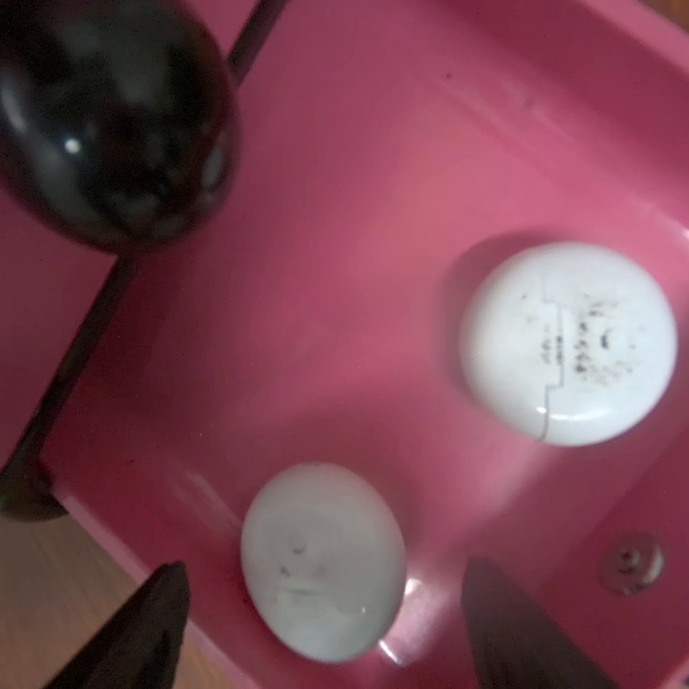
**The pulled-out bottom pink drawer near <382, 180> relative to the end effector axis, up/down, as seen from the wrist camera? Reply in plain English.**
7.8 cm up.

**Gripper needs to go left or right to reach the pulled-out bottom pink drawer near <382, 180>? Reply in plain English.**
right

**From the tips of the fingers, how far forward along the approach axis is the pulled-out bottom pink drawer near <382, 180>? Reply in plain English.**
7.7 cm or so.

